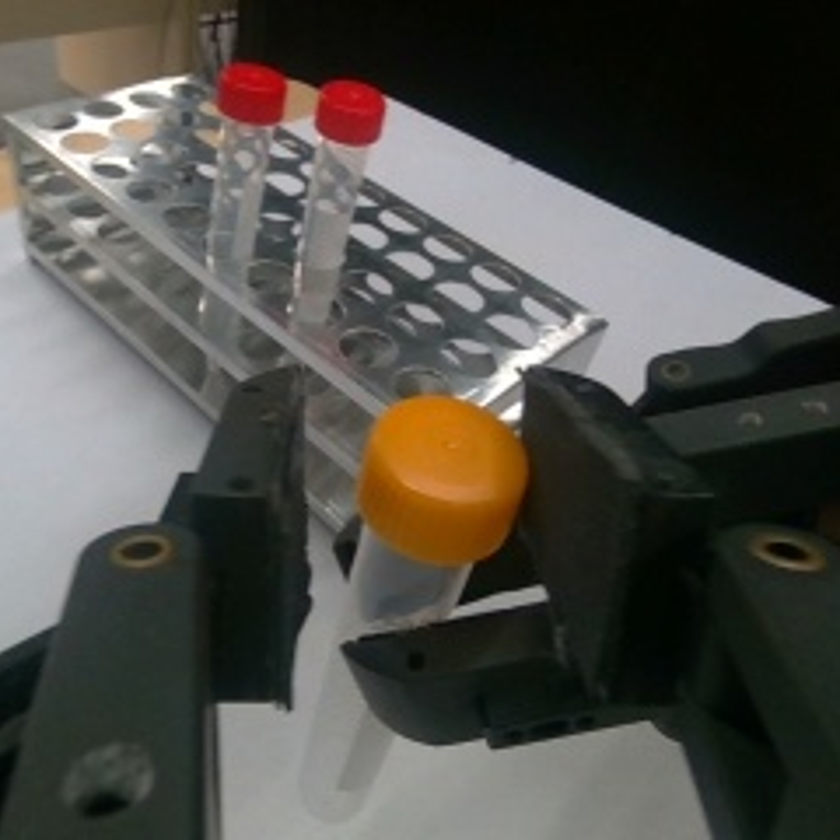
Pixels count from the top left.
If this scene were split into depth-ordered layers for compositing, would the layer for the orange-capped tube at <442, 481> sit above the layer for the red cap at <250, 85>? yes
In image coordinates where y increases downward, which object has the bigger y value: the red cap at <250, 85> or the orange-capped tube? the orange-capped tube
Is it accurate to tell a viewer of this photo that the red cap at <250, 85> sits on the left side of the orange-capped tube? yes
Mirror this picture across its vertical midline: is the red cap at <250, 85> now right or left of centre? right
If the photo were flipped upside down, which of the red cap at <250, 85> or the orange-capped tube would end up nearer the top edge? the orange-capped tube
